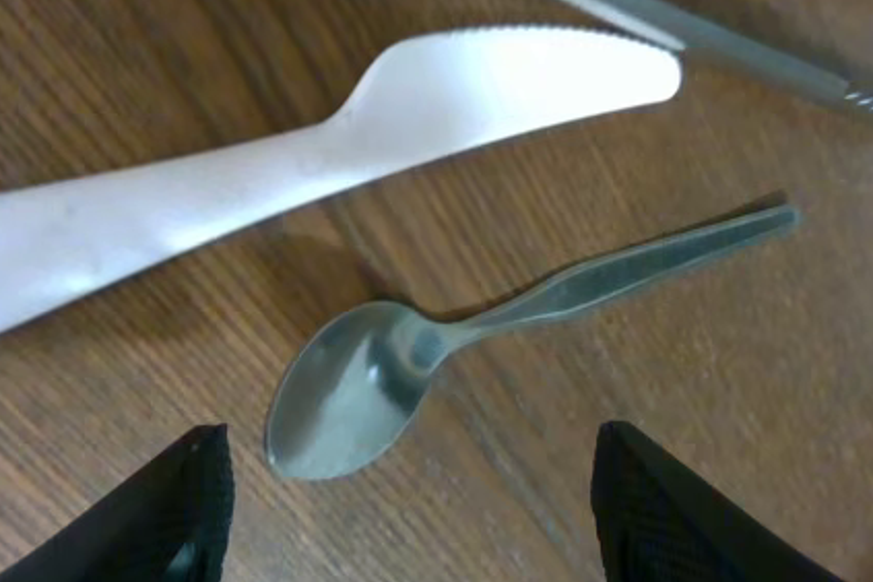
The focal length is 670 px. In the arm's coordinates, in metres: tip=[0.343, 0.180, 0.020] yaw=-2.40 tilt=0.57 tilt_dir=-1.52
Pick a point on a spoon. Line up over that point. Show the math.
Spoon: at (358, 382)
Going straight down, the gripper lands at: (348, 401)
Gap right in the picture ≈ 0.001 m
Gap up in the picture ≈ 0.003 m
Picture right, in the arm's axes = (cos(yaw), sin(yaw)) = (cos(-2.40), sin(-2.40)) = (-0.737, -0.675)
Picture up, in the arm's axes = (-sin(yaw), cos(yaw)) = (0.675, -0.737)
Move = gap right × picture right + gap up × picture up = 0.001 × (-0.737, -0.675) + 0.003 × (0.675, -0.737) = (0.001, -0.003) m
New position = tip + move = (0.343, 0.180) + (0.001, -0.003) = (0.344, 0.177) m
Length of the move = √(0.001² + (-0.003)²) = 0.003 m
Lined up before the move (within 0.02 m)? 0.003 < 0.02, so yes
